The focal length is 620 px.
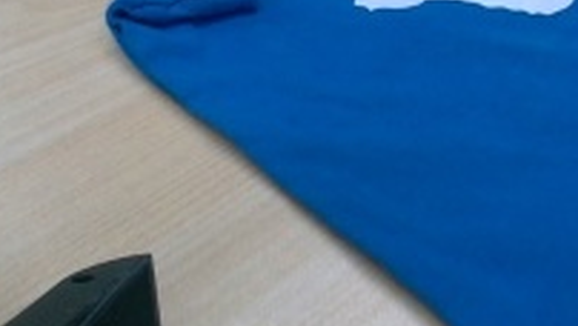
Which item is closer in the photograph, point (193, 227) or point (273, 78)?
point (193, 227)

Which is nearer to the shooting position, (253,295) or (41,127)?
(253,295)

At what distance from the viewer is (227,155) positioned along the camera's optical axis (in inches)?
6.70

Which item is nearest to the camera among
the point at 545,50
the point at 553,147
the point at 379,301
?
the point at 379,301

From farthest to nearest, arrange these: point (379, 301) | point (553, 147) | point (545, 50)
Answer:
point (545, 50) → point (553, 147) → point (379, 301)

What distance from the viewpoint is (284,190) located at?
0.162 meters

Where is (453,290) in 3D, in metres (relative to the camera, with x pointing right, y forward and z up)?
(0.038, 0.138, -0.029)

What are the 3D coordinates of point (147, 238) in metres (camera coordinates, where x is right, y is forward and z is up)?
(-0.033, 0.153, -0.018)

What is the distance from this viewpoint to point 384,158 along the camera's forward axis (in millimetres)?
165

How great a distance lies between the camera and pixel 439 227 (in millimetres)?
150

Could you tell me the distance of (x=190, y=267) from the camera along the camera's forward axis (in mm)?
147

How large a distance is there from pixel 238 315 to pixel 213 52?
0.087 meters

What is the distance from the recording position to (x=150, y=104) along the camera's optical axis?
184mm

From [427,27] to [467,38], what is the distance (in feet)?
0.044

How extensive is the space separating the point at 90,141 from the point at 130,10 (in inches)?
1.90

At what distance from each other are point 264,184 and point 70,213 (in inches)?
1.85

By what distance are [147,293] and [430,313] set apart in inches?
2.87

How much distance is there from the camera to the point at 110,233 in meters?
0.154

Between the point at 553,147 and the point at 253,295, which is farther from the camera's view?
the point at 553,147

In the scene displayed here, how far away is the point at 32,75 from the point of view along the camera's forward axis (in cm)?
19.3

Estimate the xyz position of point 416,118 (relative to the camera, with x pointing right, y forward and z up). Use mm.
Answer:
(36, 174, 12)

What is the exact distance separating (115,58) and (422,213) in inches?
4.08

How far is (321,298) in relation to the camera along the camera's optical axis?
140 mm
